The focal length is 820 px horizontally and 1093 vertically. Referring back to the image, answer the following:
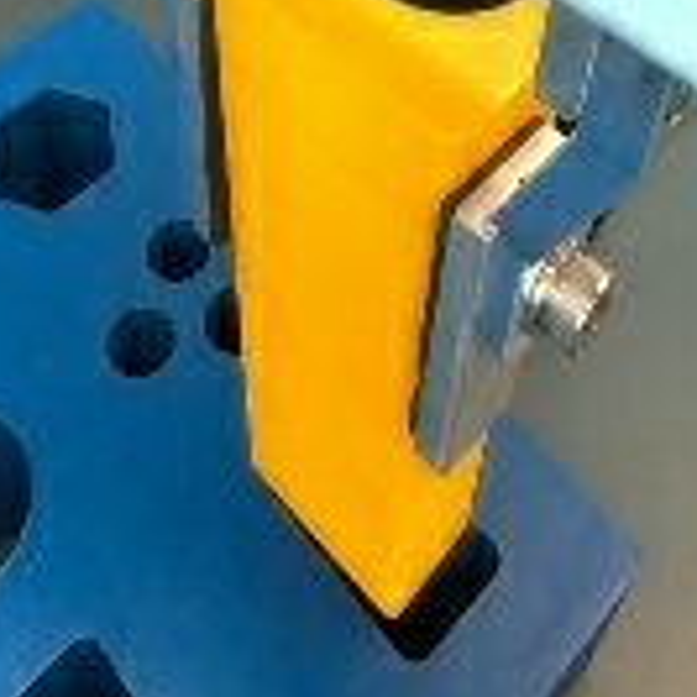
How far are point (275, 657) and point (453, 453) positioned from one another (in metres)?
0.066

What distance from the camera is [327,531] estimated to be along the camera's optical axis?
0.180m

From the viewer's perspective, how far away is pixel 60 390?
0.210 metres

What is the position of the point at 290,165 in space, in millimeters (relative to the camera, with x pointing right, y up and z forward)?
(-9, 22, 133)

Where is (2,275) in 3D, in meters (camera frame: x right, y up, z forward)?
(-0.098, 0.016, 0.228)

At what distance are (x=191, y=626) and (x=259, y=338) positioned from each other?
55mm

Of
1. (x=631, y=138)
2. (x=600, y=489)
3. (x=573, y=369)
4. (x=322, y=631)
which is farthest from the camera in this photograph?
(x=573, y=369)

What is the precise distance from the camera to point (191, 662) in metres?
0.176

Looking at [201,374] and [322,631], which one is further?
[201,374]

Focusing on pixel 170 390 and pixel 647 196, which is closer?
pixel 170 390

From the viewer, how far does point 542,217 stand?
0.349 ft

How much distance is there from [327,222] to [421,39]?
1.04 inches

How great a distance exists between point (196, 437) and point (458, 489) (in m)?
0.069

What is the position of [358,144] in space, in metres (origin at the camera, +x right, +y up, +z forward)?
(0.001, 0.022, 0.121)

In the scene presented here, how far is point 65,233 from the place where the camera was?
237 millimetres

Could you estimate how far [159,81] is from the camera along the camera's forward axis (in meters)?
0.270

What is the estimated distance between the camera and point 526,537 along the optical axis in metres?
0.196

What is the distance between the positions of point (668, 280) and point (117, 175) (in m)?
0.194

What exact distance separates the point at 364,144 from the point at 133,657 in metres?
0.105

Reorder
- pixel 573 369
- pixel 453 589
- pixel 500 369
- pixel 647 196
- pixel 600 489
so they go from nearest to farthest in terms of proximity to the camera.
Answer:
pixel 500 369, pixel 453 589, pixel 600 489, pixel 573 369, pixel 647 196

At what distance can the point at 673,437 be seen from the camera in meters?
0.273

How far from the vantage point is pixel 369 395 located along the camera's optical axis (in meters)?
0.146

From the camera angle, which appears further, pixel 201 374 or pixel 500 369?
pixel 201 374
